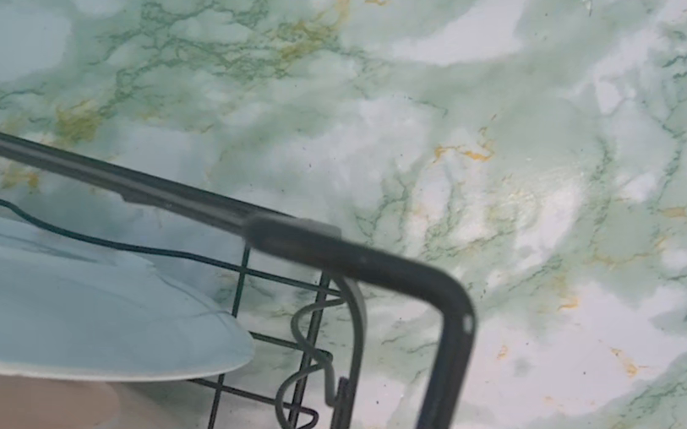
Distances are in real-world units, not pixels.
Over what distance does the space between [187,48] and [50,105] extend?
7.2 cm

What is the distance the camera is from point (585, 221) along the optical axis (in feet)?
0.870

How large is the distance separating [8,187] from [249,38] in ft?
0.451

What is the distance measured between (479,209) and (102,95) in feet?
0.615

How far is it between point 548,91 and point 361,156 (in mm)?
90

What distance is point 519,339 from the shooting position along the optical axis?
0.268 meters

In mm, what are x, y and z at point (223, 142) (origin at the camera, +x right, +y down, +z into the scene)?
(-56, -31, 276)

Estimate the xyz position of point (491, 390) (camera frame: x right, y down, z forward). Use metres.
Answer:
(0.073, 0.081, 0.269)

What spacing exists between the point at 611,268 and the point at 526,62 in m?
0.099

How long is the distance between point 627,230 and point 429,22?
12.9 centimetres

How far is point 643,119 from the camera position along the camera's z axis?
0.263 meters

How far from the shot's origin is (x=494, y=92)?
267mm

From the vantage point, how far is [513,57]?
0.266 m

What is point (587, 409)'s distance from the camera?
0.266 meters

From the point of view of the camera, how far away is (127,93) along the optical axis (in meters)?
0.279

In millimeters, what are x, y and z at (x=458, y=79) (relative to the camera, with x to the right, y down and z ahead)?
(54, -57, 268)

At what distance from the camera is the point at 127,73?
0.279m

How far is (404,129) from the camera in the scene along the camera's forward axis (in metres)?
0.270
